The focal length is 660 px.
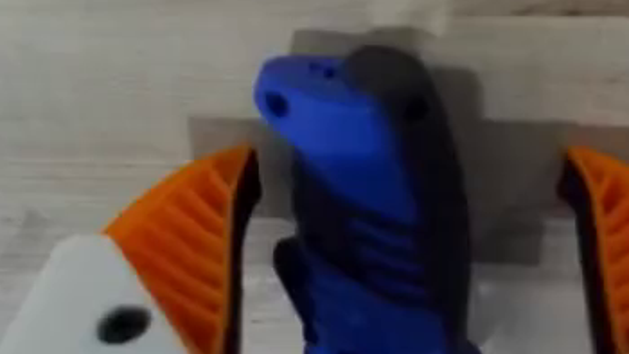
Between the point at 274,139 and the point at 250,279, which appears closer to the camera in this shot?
the point at 274,139

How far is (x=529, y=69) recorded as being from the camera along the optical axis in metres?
0.18

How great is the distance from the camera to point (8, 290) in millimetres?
255

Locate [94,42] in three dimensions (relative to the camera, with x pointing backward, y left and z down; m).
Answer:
(-0.198, 0.063, -0.039)

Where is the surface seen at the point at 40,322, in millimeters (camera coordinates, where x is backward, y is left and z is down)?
(-152, 59, 31)

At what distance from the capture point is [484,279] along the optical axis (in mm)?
217

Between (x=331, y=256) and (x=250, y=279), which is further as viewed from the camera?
(x=250, y=279)

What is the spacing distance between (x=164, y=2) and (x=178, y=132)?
0.04 metres

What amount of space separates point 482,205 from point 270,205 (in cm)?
6.9

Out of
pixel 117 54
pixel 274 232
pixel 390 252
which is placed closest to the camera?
pixel 390 252

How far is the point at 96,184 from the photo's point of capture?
0.22m

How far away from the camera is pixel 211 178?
0.600 feet

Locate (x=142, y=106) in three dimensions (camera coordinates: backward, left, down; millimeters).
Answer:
(-207, 51, -21)

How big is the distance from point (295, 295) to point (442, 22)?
0.10 metres

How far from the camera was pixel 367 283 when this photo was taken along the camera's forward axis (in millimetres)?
179

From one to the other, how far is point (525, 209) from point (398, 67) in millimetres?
62

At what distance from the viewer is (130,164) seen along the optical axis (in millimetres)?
218

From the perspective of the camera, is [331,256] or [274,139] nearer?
[331,256]

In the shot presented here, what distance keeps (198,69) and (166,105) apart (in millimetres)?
16

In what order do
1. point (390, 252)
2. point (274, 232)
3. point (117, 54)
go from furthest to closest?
point (274, 232), point (117, 54), point (390, 252)

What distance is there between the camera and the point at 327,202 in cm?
17.6

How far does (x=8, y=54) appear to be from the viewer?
206 mm

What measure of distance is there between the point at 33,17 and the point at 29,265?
0.09 meters
